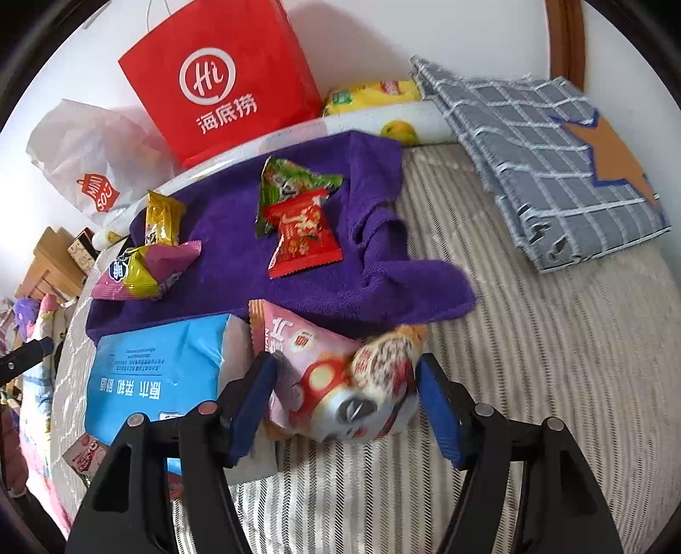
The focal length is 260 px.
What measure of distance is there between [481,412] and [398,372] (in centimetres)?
3.8

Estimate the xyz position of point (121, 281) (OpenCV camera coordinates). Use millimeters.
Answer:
(-208, -7, 178)

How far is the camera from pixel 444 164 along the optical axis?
0.242 meters

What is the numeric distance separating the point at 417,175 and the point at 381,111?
0.315 ft

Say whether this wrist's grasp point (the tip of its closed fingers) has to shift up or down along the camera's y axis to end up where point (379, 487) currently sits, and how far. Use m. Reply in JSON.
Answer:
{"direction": "down", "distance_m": 0.070}

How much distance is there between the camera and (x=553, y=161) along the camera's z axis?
0.556 feet

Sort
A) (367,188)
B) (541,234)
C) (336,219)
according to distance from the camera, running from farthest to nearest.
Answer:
(336,219)
(367,188)
(541,234)

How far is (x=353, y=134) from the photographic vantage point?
0.788ft

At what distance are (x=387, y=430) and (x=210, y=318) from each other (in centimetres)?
10.4

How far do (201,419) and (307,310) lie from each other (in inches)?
3.25

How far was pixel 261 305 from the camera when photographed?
0.132m

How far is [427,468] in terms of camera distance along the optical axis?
0.366 feet

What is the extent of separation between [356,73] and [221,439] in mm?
476

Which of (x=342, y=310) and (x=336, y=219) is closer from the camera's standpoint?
(x=342, y=310)

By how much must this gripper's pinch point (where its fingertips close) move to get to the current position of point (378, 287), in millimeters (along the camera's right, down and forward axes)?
(16, -38, 4)

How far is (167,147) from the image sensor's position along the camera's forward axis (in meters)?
0.324

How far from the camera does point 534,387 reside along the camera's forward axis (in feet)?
0.384

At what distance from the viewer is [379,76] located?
32.4 cm

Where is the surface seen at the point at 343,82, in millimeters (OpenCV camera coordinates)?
(-4, -342, 333)

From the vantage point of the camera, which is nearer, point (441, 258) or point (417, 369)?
point (417, 369)

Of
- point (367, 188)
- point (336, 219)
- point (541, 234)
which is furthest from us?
point (336, 219)

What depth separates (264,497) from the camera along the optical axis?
116mm

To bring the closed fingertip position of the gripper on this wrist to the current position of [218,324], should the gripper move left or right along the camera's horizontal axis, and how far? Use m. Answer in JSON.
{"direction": "left", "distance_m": 0.065}

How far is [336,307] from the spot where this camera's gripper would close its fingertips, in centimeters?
2.9

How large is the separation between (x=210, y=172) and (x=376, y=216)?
0.808 feet

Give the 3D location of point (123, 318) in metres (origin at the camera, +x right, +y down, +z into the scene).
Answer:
(-0.264, 0.034, 0.226)

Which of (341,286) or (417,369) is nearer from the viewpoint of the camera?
(417,369)
